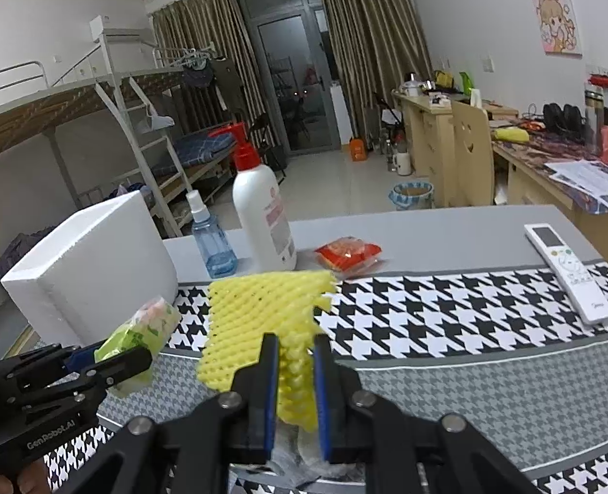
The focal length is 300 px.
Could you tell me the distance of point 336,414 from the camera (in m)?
0.067

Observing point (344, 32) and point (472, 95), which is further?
point (344, 32)

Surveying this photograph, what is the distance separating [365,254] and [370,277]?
2.7 centimetres

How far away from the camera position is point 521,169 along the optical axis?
1.982ft

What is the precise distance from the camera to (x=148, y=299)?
32.8 centimetres

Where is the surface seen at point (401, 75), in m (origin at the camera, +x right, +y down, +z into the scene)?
(1.162, -2.050, 2.981)

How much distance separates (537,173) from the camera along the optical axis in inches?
20.30

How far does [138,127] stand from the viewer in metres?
1.800

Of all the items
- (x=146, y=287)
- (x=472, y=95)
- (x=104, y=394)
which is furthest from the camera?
(x=472, y=95)

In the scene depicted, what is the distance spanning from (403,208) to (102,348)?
165.3 centimetres

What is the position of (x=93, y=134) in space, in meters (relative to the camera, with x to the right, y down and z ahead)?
(-2.086, -1.171, 2.279)

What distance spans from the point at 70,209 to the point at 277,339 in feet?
9.239

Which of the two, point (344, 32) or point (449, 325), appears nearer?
point (449, 325)

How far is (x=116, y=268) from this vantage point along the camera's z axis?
0.925 ft

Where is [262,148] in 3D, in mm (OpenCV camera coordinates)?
(-445, -1076, 3092)

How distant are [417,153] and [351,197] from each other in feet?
2.373

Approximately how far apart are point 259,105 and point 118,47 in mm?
2025

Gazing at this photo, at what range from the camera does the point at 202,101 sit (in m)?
3.470

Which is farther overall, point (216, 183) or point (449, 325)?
point (216, 183)

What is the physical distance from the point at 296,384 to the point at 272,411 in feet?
0.147

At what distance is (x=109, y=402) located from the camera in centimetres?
24.4

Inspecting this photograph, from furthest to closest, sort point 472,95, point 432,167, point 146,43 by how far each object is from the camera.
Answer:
point 146,43 > point 432,167 > point 472,95

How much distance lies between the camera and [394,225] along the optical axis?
43.0 cm
